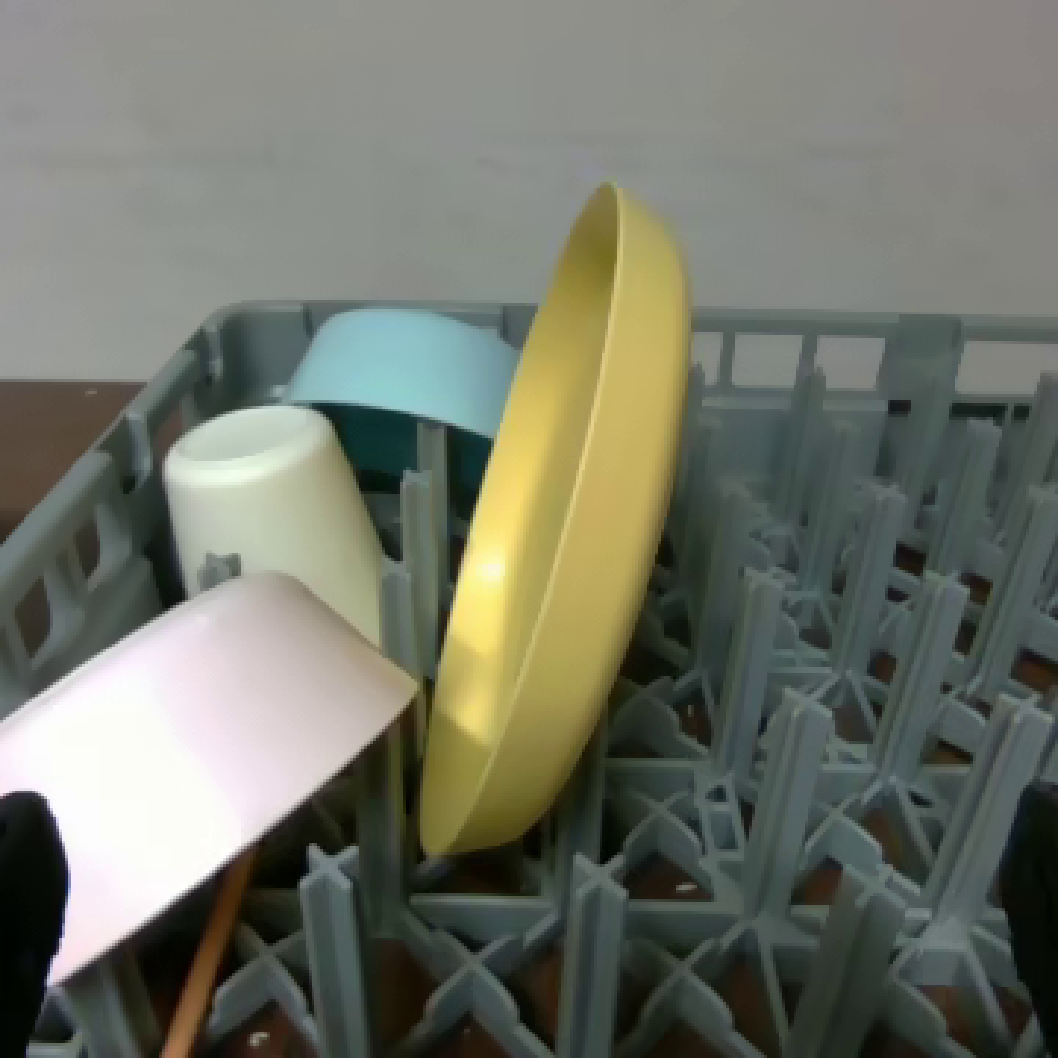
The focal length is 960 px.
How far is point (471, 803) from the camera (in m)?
0.20
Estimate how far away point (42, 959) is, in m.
0.09
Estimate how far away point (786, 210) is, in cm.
56.1
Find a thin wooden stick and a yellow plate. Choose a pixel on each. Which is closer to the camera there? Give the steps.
Thin wooden stick: pixel (192, 1003), depth ≈ 23.5 cm
Yellow plate: pixel (577, 480), depth ≈ 18.1 cm
Compare the depths: 18.1 < 23.5
Answer: yellow plate
